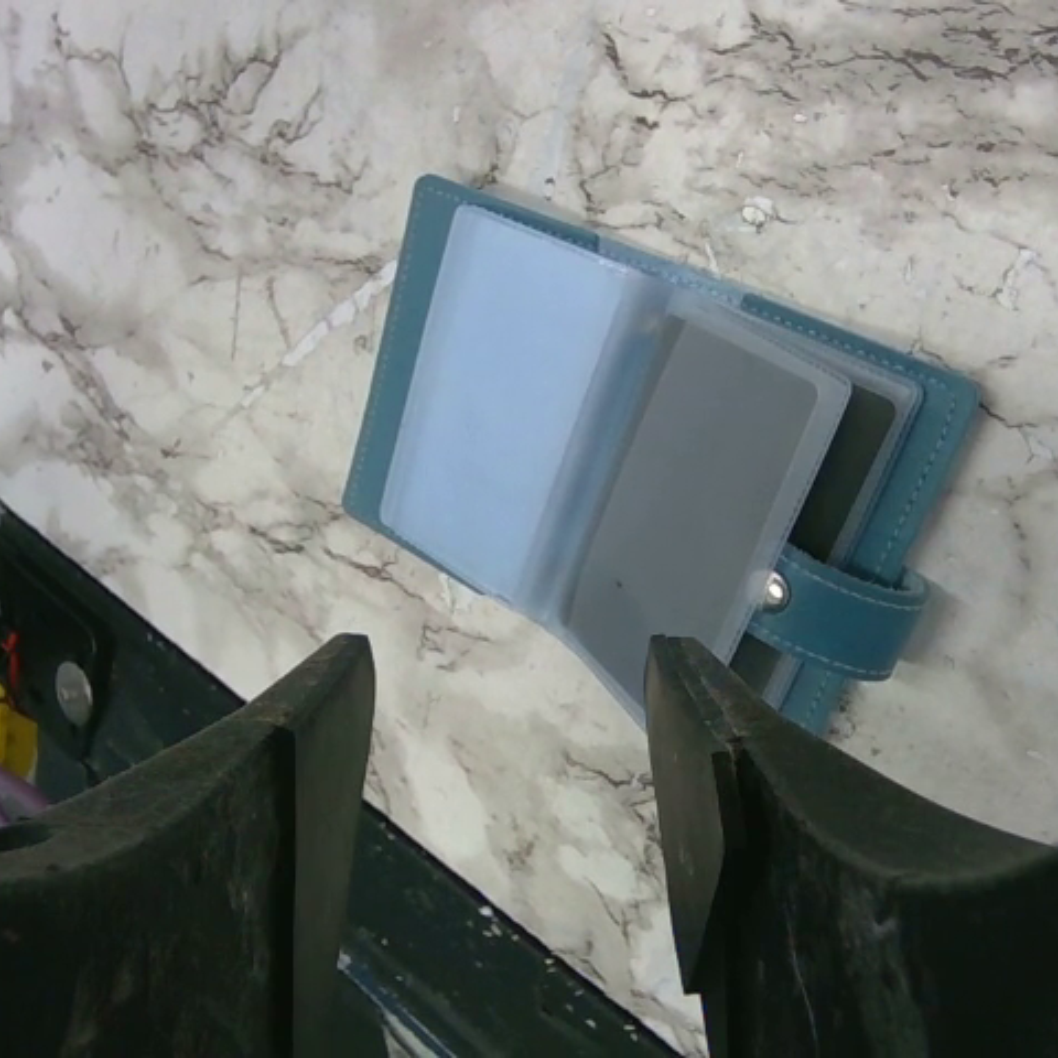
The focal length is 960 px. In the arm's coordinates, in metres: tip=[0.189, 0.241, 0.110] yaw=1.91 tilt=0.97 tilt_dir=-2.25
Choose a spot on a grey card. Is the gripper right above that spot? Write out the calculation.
Grey card: pixel (719, 486)
Spot straight below the gripper: (717, 594)
Error right in the picture ≈ -0.005 m
Error up in the picture ≈ 0.023 m
Picture right, in the arm's axes = (cos(yaw), sin(yaw)) = (cos(1.91), sin(1.91)) = (-0.333, 0.943)
Picture up, in the arm's axes = (-sin(yaw), cos(yaw)) = (-0.943, -0.333)
Move = error right × picture right + error up × picture up = -0.005 × (-0.333, 0.943) + 0.023 × (-0.943, -0.333) = (-0.020, -0.012) m
Target = tip + move = (0.189, 0.241) + (-0.020, -0.012) = (0.169, 0.229) m
Length of the move = √((-0.020)² + (-0.012)²) = 0.023 m
Lined up (within 0.02 m)? 0.023 ≥ 0.02, so no
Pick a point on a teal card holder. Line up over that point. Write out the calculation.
Teal card holder: pixel (417, 287)
Spot straight below the gripper: (717, 594)
Error right in the picture ≈ -0.099 m
Error up in the picture ≈ 0.075 m
Picture right, in the arm's axes = (cos(yaw), sin(yaw)) = (cos(1.91), sin(1.91)) = (-0.333, 0.943)
Picture up, in the arm's axes = (-sin(yaw), cos(yaw)) = (-0.943, -0.333)
Move = error right × picture right + error up × picture up = -0.099 × (-0.333, 0.943) + 0.075 × (-0.943, -0.333) = (-0.038, -0.118) m
Target = tip + move = (0.189, 0.241) + (-0.038, -0.118) = (0.151, 0.123) m
Length of the move = √((-0.038)² + (-0.118)²) = 0.124 m
Lined up already (within 0.02 m)? 0.124 ≥ 0.02, so no
